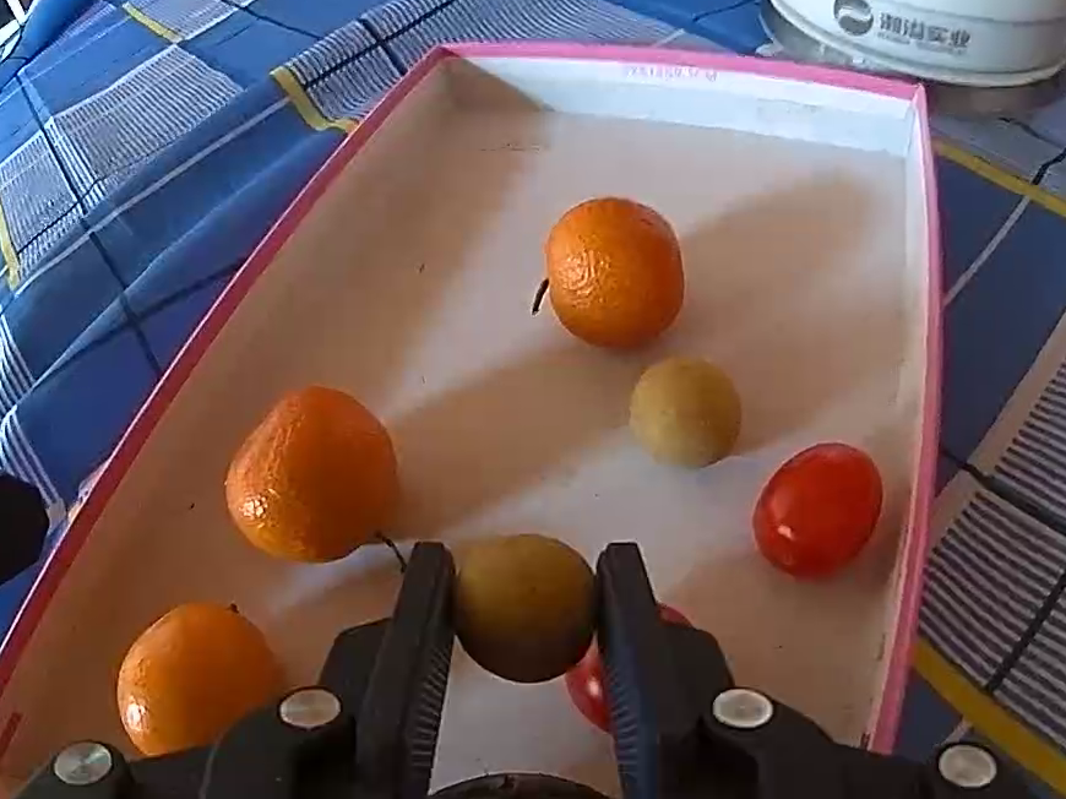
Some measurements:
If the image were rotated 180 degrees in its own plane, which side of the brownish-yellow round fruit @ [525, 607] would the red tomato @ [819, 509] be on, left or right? left
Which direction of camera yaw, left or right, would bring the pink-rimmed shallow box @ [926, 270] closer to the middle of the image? right
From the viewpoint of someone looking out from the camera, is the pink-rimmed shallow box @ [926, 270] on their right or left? right
